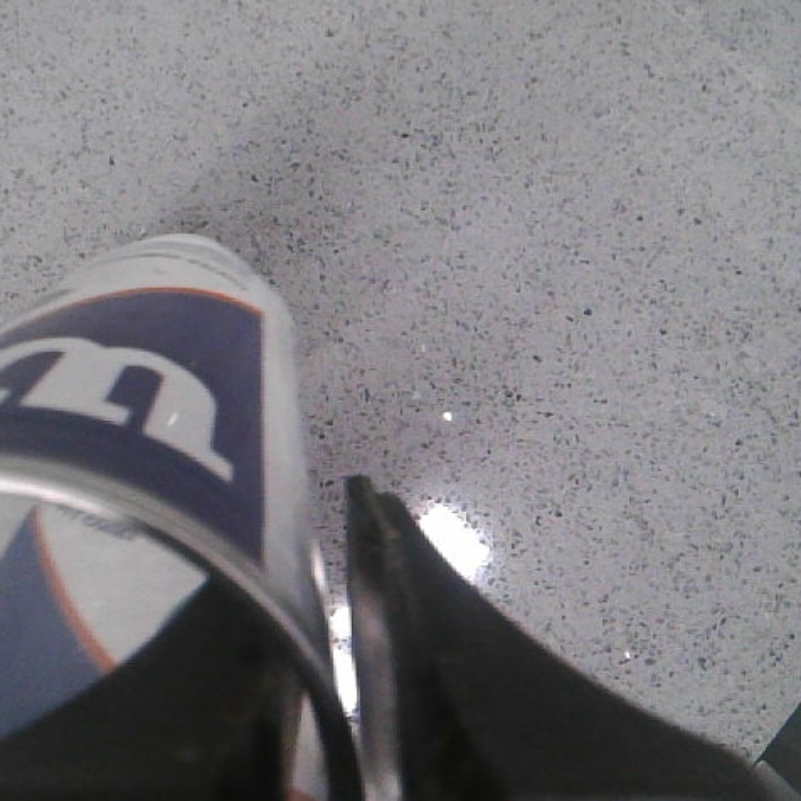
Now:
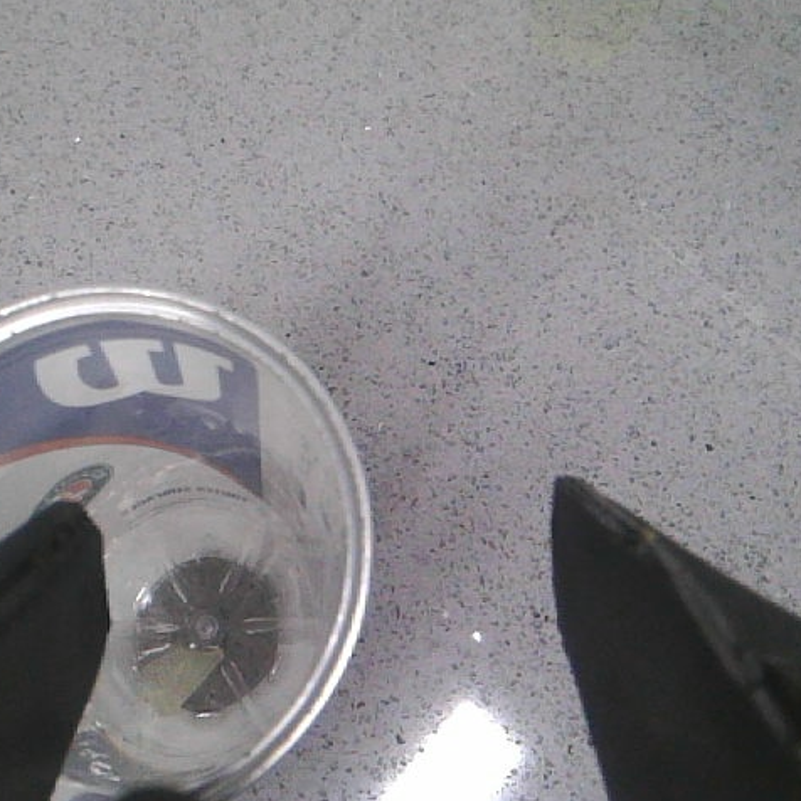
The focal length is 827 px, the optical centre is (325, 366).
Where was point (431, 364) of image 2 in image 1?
[404, 136]
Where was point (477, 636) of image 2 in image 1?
[447, 416]
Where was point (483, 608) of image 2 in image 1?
[455, 389]
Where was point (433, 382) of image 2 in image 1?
[406, 157]
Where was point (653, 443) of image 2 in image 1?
[639, 218]
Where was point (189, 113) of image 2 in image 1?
out of view
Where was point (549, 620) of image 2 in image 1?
[521, 399]
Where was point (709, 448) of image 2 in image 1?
[697, 222]
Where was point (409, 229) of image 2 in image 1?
out of view
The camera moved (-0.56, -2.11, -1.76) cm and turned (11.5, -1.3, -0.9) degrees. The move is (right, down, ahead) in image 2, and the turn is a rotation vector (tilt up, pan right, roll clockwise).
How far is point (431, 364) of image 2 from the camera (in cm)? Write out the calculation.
Same point in image 1: (404, 136)
Lens distortion: small
Without the rotation = (404, 136) rotated by (-11.5, 1.3, 0.9) degrees = (422, 309)
Shift in y = 309 − 364 = -55 px
Pixels from centre = 309 − 366 = -57 px
Depth = (focal length × move down − pixels from centre × move ahead) / shift = (827 × (-2.11) − (-57) × (-1.76)) / (-55) = (-1744.97 − 100.32) / (-55) = -1845.29 / (-55) = 33.6 cm
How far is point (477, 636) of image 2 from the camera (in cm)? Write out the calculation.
Same point in image 1: (447, 416)
Lens distortion: small
Without the rotation = (447, 416) rotated by (-11.5, 1.3, 0.9) degrees = (469, 590)
Shift in y = 590 − 636 = -46 px
Pixels from centre = 590 − 366 = 224 px
Depth = (focal length × move down − pixels from centre × move ahead) / shift = (827 × (-2.11) − 224 × (-1.76)) / (-46) = (-1744.97 − (-394.24)) / (-46) = -1350.73 / (-46) = 29.4 cm
